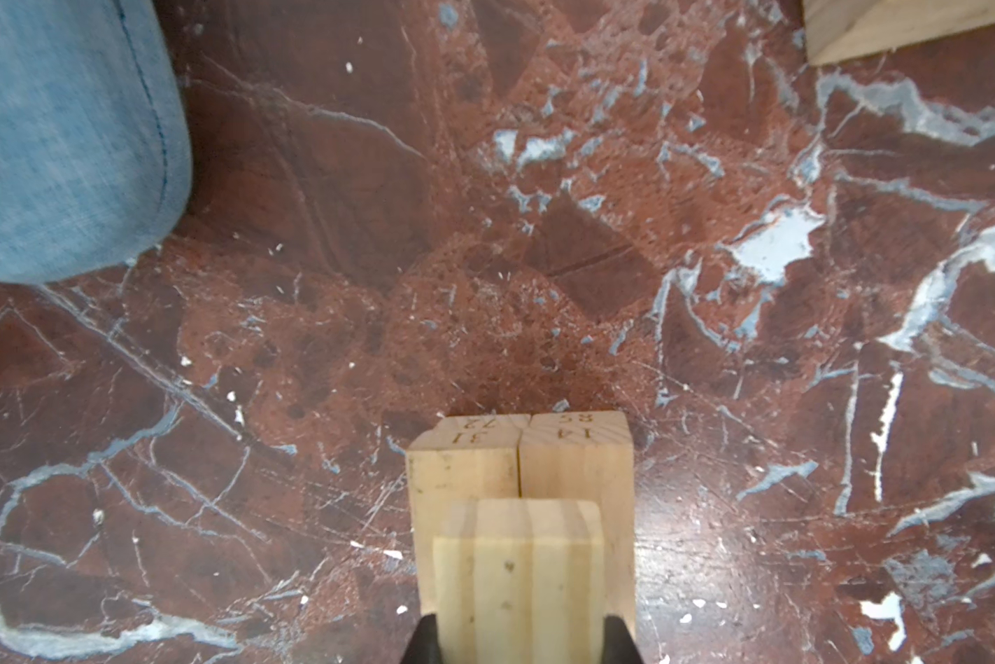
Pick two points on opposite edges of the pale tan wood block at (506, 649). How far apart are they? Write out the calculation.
True size: about 2.7 cm
Opposite edges: (441, 649), (601, 649)
Size in the image = 601 - 441 = 160 px
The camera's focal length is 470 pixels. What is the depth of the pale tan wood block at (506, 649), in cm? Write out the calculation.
Distance from the camera = focal length * true size / size in the image = 470 * 2.7 / 160 = 7.9 cm
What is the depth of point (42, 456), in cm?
14.4
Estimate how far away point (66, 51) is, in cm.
9.1
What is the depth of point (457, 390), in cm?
13.0
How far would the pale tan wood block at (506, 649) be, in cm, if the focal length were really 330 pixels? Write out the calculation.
Distance from the camera = focal length * true size / size in the image = 330 * 2.7 / 160 = 5.6 cm
